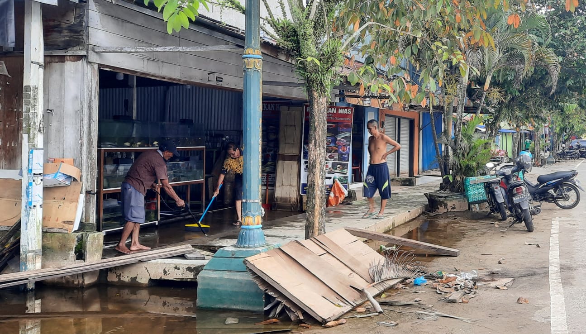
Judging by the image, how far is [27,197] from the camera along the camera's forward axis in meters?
5.88

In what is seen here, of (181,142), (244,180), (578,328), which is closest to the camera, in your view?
(578,328)

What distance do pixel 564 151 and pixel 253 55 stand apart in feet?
144

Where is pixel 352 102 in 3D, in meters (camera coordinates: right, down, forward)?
(1.52, -1.66, 13.78)

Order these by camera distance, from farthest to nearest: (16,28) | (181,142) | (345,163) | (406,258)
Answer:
(345,163)
(181,142)
(406,258)
(16,28)

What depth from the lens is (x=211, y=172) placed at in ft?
39.9

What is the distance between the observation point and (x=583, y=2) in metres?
14.7

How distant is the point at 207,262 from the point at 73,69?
9.04 ft

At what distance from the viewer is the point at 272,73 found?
10.5 meters

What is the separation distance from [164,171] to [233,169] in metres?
2.19

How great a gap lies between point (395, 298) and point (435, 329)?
1.03 metres

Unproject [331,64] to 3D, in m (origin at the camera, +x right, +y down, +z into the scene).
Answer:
(0.46, -1.21, 6.38)

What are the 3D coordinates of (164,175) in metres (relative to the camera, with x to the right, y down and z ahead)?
(-1.80, 0.12, 7.55)

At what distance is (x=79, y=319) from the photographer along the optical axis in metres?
5.28

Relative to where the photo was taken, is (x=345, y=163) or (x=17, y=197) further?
(x=345, y=163)

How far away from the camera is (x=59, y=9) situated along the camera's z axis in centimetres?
632

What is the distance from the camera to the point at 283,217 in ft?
34.8

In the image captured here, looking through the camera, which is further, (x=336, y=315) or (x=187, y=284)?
(x=187, y=284)

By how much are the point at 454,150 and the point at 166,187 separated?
25.2 ft

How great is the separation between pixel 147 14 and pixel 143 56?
1.85 ft

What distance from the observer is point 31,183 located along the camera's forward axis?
589 centimetres

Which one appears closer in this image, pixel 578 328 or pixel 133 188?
pixel 578 328

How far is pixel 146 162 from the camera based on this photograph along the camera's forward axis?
747 cm
